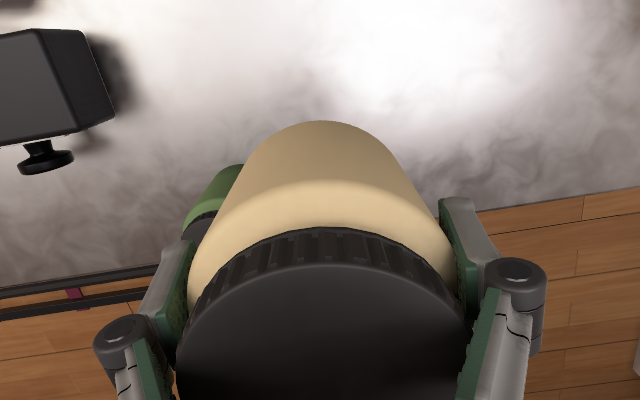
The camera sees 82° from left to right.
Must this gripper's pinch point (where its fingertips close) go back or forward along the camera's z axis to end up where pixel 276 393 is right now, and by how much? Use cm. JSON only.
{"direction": "back", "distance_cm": 5.3}

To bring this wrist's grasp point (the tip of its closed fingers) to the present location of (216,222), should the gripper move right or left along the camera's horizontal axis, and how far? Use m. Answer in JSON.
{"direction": "left", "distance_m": 0.033}

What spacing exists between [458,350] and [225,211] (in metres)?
0.082

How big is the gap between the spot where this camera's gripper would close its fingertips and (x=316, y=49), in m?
0.373

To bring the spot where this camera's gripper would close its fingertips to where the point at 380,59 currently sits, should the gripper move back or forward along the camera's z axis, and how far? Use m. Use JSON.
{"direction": "forward", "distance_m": 0.314}

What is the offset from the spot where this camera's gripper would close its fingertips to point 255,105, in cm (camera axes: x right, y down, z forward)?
(-8.5, -14.7, 33.5)

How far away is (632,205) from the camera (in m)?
1.470

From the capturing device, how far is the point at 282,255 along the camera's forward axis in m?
0.092

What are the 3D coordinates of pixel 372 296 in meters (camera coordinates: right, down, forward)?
(0.013, 0.024, 0.090)

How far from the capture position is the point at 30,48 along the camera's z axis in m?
0.378

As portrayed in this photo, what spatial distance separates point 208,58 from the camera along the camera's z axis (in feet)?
1.534

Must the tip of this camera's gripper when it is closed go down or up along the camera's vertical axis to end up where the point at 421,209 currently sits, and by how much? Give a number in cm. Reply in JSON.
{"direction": "up", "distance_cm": 1.8}

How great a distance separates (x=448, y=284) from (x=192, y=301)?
0.282ft

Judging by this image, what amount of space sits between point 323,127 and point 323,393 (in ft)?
0.387

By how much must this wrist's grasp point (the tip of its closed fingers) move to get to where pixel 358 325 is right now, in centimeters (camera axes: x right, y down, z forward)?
(1.1, 1.1, -6.3)

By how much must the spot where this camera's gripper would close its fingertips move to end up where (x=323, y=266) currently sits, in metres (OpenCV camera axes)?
(0.002, -0.006, -0.071)

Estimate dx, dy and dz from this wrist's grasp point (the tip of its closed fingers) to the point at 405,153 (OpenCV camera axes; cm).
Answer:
(12.2, -8.7, 36.4)

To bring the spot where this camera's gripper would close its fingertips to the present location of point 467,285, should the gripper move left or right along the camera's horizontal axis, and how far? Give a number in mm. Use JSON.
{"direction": "right", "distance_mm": 46}

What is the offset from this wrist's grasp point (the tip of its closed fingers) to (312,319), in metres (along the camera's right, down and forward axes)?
(-0.001, 0.009, -0.064)

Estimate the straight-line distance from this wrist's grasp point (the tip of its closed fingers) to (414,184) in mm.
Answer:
410
